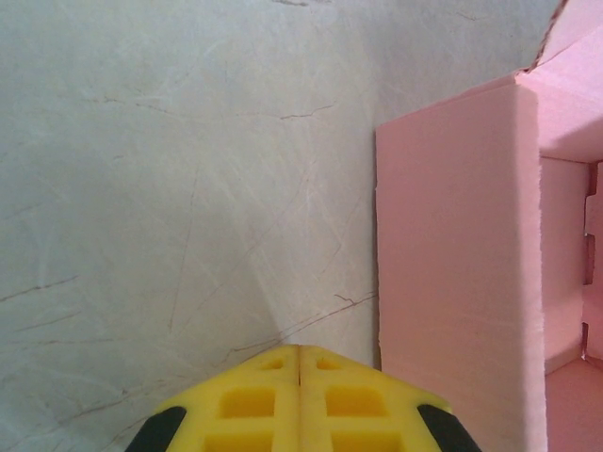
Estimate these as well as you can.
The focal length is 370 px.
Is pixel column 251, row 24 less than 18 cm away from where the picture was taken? Yes
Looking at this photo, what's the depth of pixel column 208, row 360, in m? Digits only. 0.083
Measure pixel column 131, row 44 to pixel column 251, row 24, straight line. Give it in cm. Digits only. 2.8
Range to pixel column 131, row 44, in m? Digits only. 0.071
